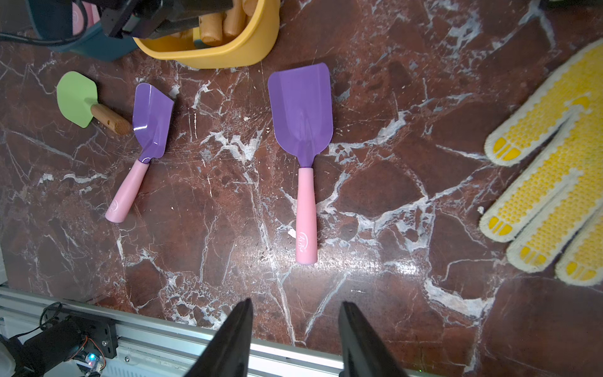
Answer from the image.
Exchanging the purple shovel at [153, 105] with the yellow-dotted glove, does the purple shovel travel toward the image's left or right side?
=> right
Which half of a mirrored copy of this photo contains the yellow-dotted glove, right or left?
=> left
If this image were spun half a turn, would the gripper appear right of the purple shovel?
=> no
